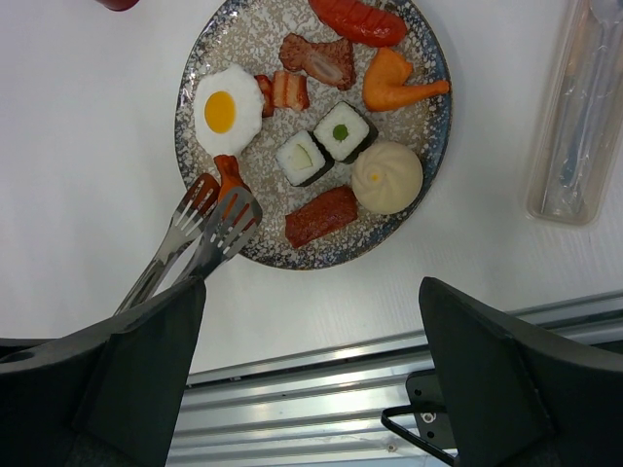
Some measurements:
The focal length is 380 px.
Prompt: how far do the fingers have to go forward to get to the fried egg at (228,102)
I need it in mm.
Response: ~250 millimetres

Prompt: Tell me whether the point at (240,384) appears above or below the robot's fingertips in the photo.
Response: below

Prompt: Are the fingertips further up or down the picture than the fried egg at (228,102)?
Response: down

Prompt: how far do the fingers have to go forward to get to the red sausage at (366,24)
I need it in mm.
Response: ~246 millimetres

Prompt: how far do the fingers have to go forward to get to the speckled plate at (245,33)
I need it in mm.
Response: ~311 millimetres

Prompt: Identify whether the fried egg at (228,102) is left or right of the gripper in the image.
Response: left

